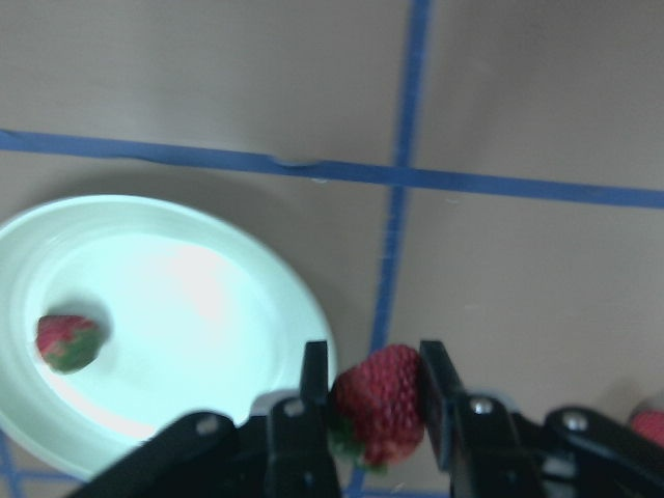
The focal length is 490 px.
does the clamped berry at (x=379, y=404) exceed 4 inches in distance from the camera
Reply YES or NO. YES
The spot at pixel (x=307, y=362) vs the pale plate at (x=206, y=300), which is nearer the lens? the spot at pixel (x=307, y=362)
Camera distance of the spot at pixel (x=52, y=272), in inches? 10.0 inches
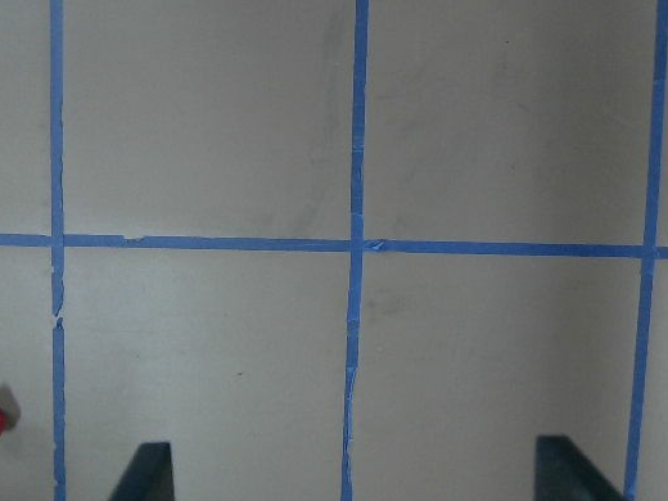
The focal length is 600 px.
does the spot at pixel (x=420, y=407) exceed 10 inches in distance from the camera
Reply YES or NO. YES
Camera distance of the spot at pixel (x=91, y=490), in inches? 19.5 inches
